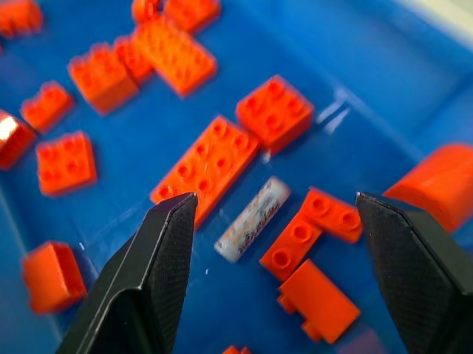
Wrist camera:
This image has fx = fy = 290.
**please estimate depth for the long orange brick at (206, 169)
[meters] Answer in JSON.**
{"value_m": 0.163}

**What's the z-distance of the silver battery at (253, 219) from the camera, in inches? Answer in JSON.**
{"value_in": 5.9}

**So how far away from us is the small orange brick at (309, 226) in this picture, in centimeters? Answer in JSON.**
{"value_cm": 14.3}

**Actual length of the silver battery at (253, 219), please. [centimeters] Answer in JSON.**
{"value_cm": 5.0}

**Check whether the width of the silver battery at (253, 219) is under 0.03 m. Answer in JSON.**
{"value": true}

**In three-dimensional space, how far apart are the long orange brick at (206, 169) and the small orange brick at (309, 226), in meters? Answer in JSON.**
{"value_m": 0.063}

